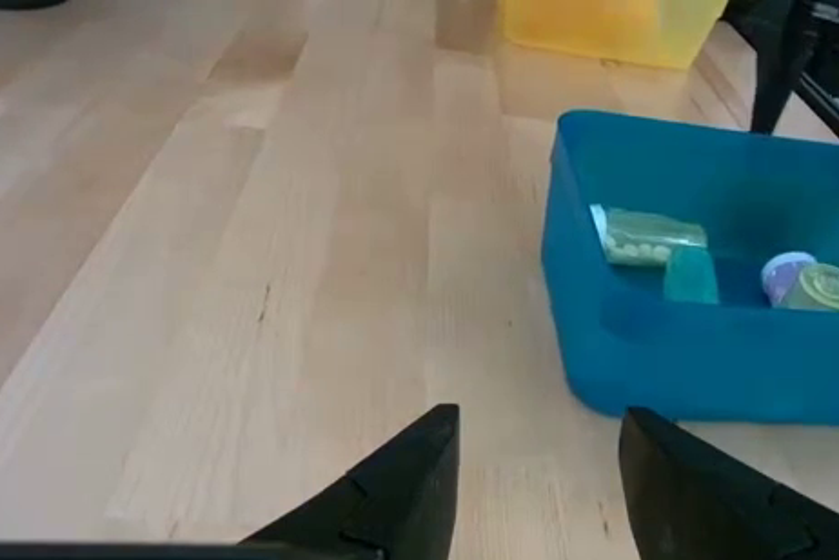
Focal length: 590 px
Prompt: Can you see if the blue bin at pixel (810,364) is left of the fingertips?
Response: No.

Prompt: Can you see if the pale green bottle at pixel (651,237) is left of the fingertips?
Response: No.

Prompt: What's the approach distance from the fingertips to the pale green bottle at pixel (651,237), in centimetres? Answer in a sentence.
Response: Looking down the gripper's axis, the fingertips are behind the pale green bottle at pixel (651,237) by 19 centimetres.

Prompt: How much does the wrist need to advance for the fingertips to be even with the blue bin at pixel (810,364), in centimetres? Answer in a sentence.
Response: Moving straight along its axis, the tool tip reaches the level of the blue bin at pixel (810,364) after 9 centimetres.

